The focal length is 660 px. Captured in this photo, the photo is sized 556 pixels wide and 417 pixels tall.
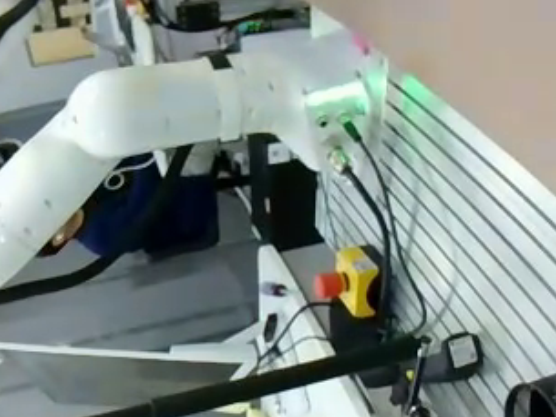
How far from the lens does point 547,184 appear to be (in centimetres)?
37.2

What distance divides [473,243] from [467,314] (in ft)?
0.296

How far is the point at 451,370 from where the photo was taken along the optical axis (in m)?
0.734

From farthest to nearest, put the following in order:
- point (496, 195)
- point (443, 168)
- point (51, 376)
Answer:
point (51, 376) → point (443, 168) → point (496, 195)

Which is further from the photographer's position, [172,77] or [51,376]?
[51,376]

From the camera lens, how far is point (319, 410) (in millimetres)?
1008

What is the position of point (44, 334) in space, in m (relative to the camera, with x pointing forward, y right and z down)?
(3.795, -1.409, 0.749)

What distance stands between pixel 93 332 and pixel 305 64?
333.6cm

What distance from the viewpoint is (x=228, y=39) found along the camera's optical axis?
249.9 cm

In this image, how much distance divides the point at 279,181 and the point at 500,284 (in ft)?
5.305

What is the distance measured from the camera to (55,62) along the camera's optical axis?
10.342 feet

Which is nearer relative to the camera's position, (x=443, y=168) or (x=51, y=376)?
(x=443, y=168)

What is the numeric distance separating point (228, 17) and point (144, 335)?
85.64 inches

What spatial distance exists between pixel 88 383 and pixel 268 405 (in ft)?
1.447

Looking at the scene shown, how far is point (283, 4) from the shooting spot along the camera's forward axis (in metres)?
2.483

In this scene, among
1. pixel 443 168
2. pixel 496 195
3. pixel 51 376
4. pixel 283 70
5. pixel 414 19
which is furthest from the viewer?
pixel 51 376

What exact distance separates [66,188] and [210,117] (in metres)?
0.200

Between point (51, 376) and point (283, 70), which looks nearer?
point (283, 70)

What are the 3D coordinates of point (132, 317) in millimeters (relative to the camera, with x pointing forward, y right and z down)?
(3970, -893, 667)

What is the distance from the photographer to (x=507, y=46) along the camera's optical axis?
38.1 cm

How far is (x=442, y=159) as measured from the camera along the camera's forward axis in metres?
0.748

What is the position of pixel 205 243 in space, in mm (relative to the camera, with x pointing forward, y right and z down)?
(3247, -356, 168)

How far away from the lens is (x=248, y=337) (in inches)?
49.55
